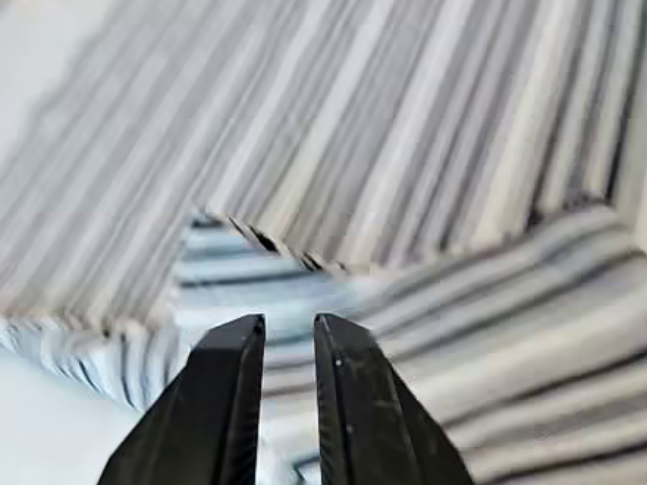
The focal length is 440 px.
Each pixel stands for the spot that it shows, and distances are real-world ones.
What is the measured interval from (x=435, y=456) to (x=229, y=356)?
3.6 cm

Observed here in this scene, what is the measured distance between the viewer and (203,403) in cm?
6.2

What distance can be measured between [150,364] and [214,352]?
0.114 metres

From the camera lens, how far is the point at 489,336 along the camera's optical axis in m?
0.130

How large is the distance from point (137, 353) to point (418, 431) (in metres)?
0.149

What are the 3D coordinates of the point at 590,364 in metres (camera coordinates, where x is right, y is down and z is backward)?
(0.070, 0.032, -0.117)

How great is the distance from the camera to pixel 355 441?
58 mm

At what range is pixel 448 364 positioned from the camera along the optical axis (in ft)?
0.421

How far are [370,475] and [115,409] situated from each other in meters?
0.150

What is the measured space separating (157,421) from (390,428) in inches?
1.31

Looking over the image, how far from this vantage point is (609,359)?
11.6cm

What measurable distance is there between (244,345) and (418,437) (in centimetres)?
3.3

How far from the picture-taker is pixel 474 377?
4.87 inches

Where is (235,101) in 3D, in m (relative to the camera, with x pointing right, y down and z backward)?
(-0.052, -0.081, -0.273)

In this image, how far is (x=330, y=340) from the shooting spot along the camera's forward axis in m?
0.079

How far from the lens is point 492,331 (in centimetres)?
13.1

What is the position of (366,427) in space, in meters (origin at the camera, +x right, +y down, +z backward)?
(0.006, 0.026, -0.060)

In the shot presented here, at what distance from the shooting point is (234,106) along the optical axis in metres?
0.271
